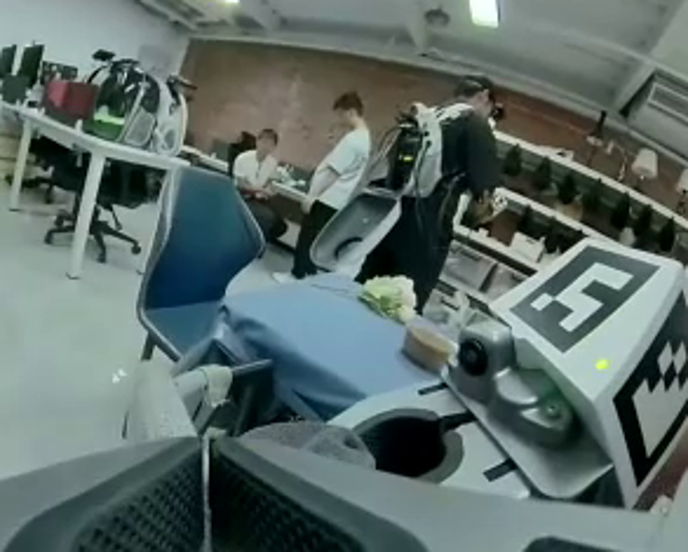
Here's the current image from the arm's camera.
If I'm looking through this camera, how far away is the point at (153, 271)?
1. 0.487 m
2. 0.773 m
2
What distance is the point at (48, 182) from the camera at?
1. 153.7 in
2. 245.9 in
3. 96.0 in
3
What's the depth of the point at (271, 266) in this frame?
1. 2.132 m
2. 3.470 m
2
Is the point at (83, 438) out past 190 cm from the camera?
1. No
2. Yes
1
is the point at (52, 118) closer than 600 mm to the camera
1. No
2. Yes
1
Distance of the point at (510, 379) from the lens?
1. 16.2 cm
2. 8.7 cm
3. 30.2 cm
1
